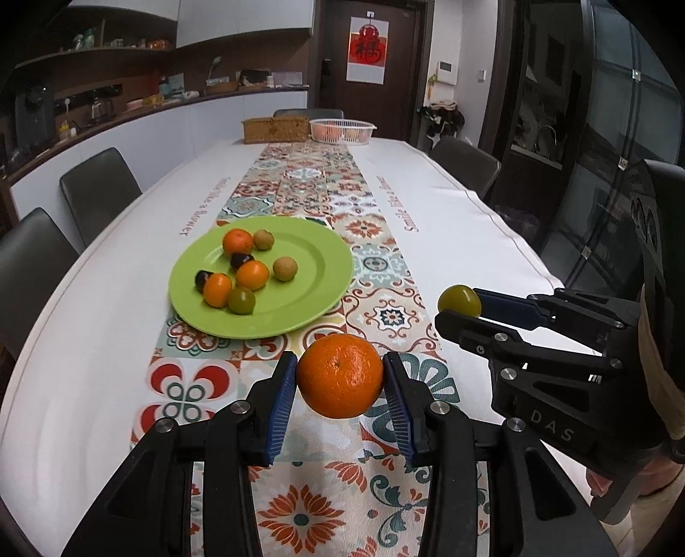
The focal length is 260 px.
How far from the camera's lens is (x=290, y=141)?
0.885 meters

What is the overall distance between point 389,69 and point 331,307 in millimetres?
2464

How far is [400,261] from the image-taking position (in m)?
0.344

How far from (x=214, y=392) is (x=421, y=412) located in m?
0.185

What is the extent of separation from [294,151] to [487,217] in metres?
0.614

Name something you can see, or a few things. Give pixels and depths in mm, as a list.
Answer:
- worktop [471,231]: 436 mm
- white plastic basket [341,130]: 824 mm
- round orange mandarin [339,376]: 103 mm
- round flat green plate [317,257]: 323 mm
- brown woven box [276,130]: 850 mm

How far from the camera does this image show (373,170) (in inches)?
25.25

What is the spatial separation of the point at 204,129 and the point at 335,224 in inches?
74.05

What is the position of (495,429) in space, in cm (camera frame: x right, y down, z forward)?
(5.1, 4.5, 6.6)

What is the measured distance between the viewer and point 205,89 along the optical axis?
1417mm

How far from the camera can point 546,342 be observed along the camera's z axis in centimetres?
25.2

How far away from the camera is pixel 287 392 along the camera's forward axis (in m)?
0.094

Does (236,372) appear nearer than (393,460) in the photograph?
No

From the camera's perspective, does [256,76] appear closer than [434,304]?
No

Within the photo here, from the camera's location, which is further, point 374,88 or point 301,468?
point 374,88

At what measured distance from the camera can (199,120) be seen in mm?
1464

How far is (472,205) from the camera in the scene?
53.8 cm

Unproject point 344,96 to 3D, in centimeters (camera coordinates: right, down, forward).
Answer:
(4.7, -170.7, 185.0)
